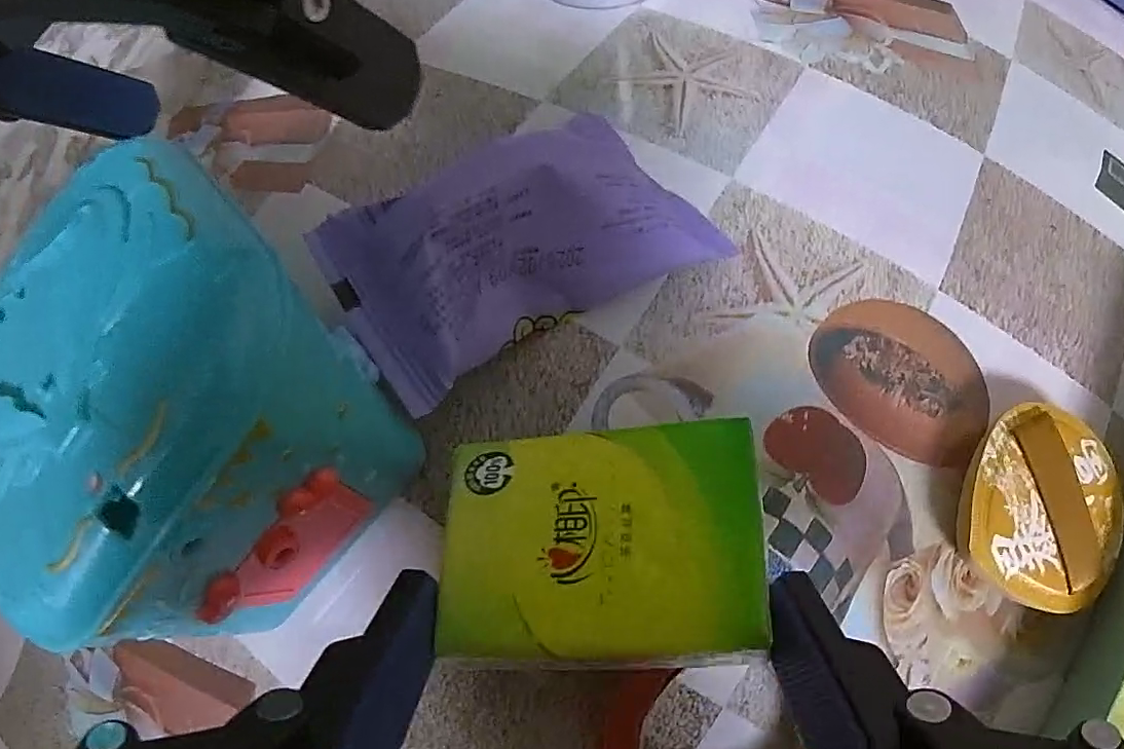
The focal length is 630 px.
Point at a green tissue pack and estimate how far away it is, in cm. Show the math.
Pixel: (601, 538)
Edge pixels: (441, 559), (765, 540)
Size in the image = √((765 − 441)² + (559 − 540)²) = 325 px
Physical size ≈ 6.1 cm
Depth = focal length × physical size ÷ size in the image = 630 × 6.1 ÷ 325 = 11.8 cm
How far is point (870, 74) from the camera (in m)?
0.18
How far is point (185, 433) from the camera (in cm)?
7.2
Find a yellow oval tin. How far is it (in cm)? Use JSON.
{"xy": [1043, 508], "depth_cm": 11.8}
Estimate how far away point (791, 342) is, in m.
0.15
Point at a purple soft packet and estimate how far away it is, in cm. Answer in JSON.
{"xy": [514, 251], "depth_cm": 13.9}
